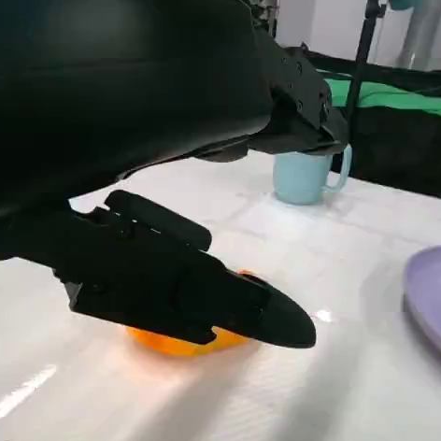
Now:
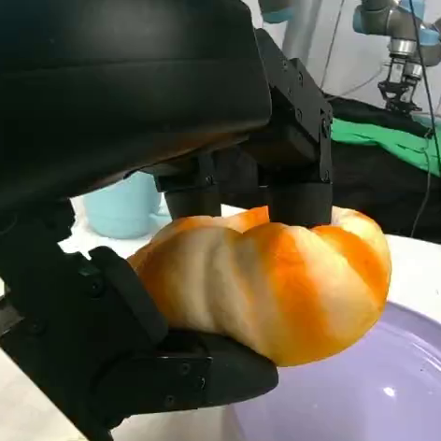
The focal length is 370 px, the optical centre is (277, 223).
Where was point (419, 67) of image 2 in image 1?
out of view
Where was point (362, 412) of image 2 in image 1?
out of view
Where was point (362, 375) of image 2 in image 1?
out of view
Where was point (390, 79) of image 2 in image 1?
out of view
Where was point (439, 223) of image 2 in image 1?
out of view
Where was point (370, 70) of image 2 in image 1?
out of view
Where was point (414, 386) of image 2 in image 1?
out of view
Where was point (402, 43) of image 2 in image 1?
out of view
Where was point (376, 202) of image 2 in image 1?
out of view
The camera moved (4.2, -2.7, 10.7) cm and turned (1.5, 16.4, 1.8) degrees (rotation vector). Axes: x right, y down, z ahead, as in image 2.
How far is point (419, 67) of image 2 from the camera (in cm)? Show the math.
In image 1: out of view, so can't triangulate
Depth ≈ 112.2 cm
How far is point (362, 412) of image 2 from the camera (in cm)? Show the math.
In image 1: out of view, so can't triangulate
Depth ≈ 22.9 cm
